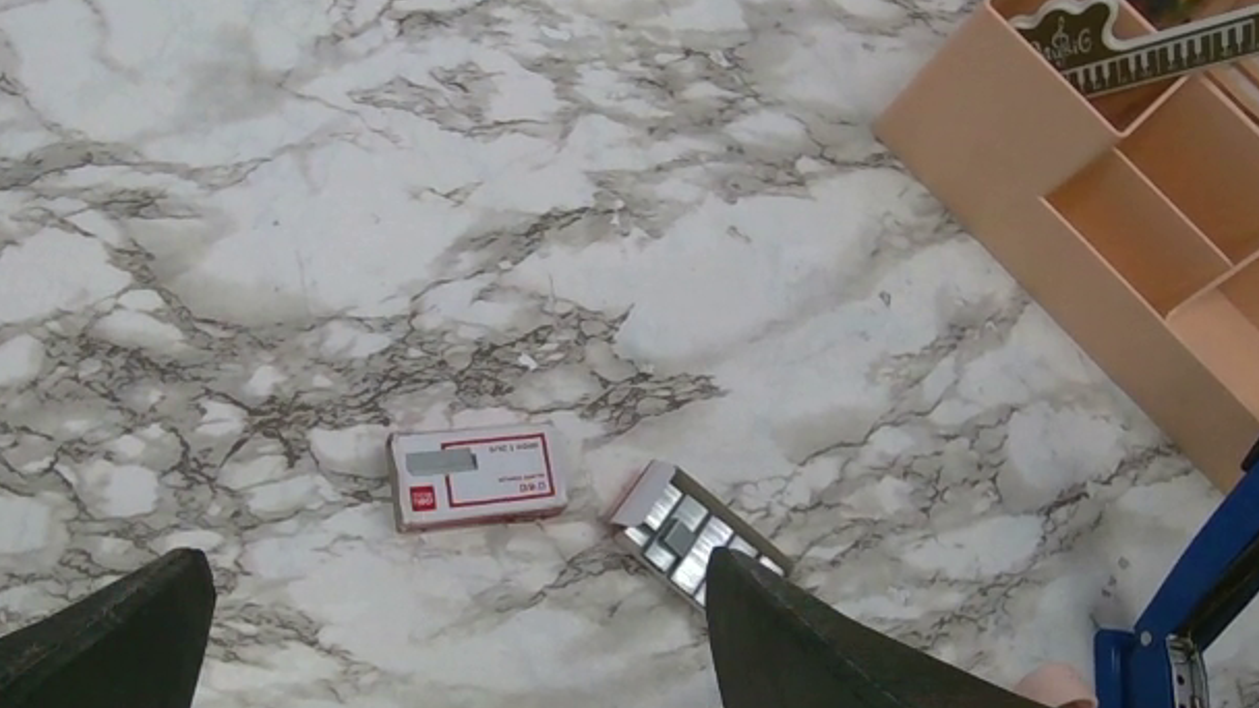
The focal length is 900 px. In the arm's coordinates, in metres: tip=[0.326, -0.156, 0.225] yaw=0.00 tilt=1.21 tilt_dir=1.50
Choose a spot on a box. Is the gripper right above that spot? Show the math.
Box: at (477, 477)
Going straight down, the gripper lands at: (376, 681)
Offset right in the image ≈ 0.035 m
Offset up in the image ≈ 0.079 m
Image right, in the arm's axes = (cos(yaw), sin(yaw)) = (cos(0.00), sin(0.00)) = (1.000, 0.000)
Image up, in the arm's axes = (-sin(yaw), cos(yaw)) = (0.000, 1.000)
Move = offset right × image right + offset up × image up = 0.035 × (1.000, 0.000) + 0.079 × (0.000, 1.000) = (0.035, 0.079) m
New position = tip + move = (0.326, -0.156) + (0.035, 0.079) = (0.361, -0.077) m
Distance to move = √(0.035² + 0.079²) = 0.086 m
Lined up (within 0.02 m)? 0.086 ≥ 0.02, so no
